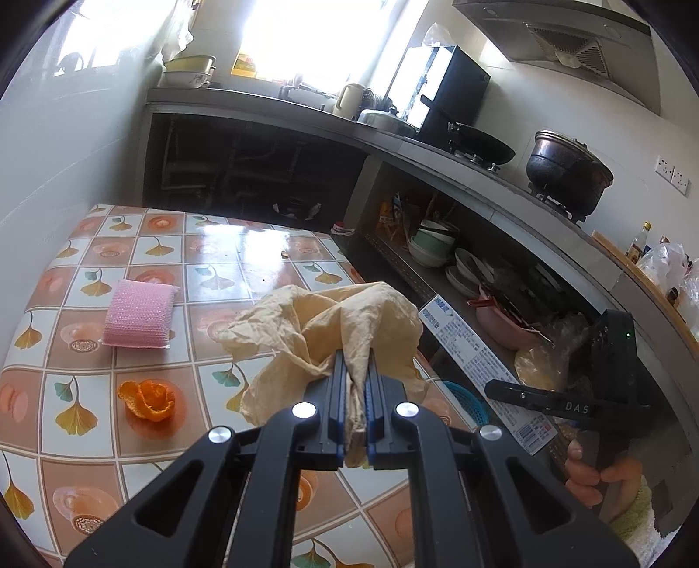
Can you measure the tiled table located at (210,280) to the pink scouring sponge located at (140,321)? Roughly is fine.
Roughly 153mm.
If I'm looking through this camera, how far away is the crumpled tan paper bag located at (323,332)? Roughly is fine.
That's 127mm.
How far does the camera sit from the tiled table located at (210,280)? Roughly is fine.
I'd estimate 372mm.
Checking: how far is the surface at (405,332) from my camera right now? Roughly is fine.
Roughly 139mm from the viewpoint.
is the pink scouring sponge located at (140,321) nearer to camera compared to the surface at (279,331)
No
What's the depth to the long toothpaste box located at (476,363)? Roughly is fine.
The camera is 234mm from the long toothpaste box located at (476,363).
which is nearer, the surface at (167,292) or the surface at (462,296)
The surface at (167,292) is the nearer one.
Estimate the camera's range to the surface at (440,240). Roughly is fine.
It's 962mm away.
